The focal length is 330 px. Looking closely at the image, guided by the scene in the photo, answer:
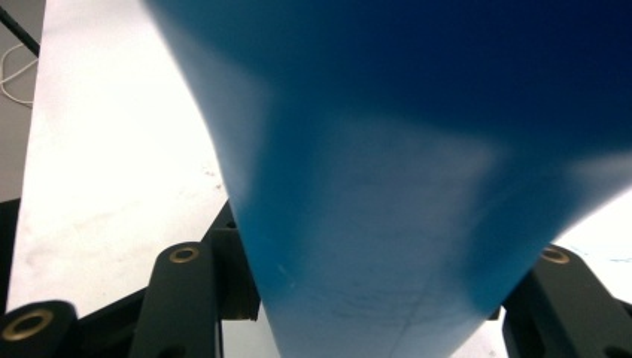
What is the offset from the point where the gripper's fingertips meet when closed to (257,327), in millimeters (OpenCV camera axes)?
(-39, 70, 53)

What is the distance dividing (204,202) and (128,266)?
0.181ft

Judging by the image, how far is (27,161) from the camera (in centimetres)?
22.7

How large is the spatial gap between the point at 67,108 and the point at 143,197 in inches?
4.80

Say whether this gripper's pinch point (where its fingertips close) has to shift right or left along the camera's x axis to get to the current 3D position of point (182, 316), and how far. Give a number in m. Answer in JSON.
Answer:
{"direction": "left", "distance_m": 0.032}

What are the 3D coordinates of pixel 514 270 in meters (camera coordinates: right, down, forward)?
(0.038, 0.018, 0.061)

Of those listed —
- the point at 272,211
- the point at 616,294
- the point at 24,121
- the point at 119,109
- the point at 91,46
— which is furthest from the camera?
the point at 24,121

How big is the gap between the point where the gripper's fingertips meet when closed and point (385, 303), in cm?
5.2

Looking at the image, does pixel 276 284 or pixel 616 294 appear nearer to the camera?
pixel 276 284

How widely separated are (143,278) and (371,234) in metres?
0.172

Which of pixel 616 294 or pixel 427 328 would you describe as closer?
pixel 427 328

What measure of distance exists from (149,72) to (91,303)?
0.199 m

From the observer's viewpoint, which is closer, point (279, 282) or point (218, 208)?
point (279, 282)

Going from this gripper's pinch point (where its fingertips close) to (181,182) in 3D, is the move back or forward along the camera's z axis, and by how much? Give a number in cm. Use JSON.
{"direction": "forward", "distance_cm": 10.4}

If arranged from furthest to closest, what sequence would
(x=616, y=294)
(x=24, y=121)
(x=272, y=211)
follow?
(x=24, y=121) > (x=616, y=294) > (x=272, y=211)

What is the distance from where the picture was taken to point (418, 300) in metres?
0.062

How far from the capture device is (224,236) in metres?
0.080

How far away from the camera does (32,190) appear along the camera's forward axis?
213 mm

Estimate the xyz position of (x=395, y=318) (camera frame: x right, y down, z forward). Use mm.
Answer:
(17, 29, 67)

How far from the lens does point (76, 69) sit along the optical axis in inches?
11.35

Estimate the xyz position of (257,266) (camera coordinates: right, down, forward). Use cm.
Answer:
(-1.3, 1.9, 7.0)

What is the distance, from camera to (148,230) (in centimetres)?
19.6

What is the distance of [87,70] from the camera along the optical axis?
28.6 centimetres

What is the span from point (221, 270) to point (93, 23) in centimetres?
37.7

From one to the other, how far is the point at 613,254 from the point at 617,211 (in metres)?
0.034

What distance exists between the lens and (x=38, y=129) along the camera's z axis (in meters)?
0.245

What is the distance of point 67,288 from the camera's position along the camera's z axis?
0.176 metres
